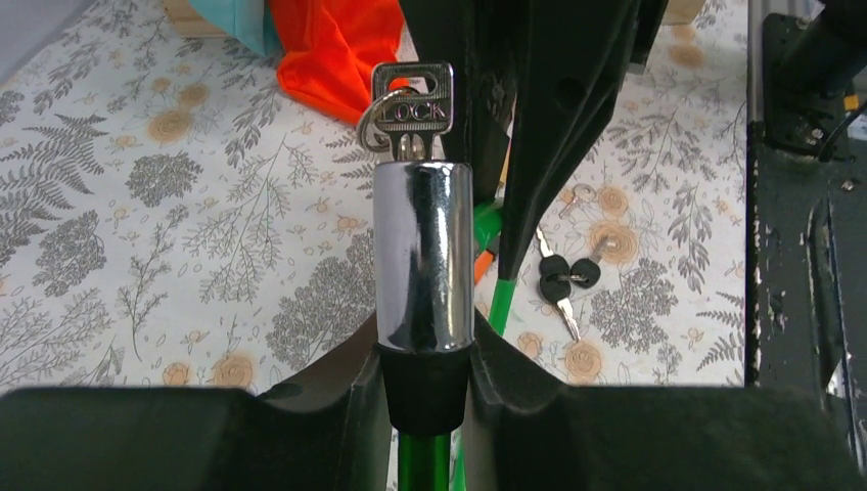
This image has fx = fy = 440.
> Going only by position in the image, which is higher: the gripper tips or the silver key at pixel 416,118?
The silver key at pixel 416,118
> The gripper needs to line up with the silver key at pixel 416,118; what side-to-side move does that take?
Left 0.2 cm
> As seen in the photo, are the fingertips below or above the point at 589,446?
Above
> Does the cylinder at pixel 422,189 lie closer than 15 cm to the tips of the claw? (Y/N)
Y
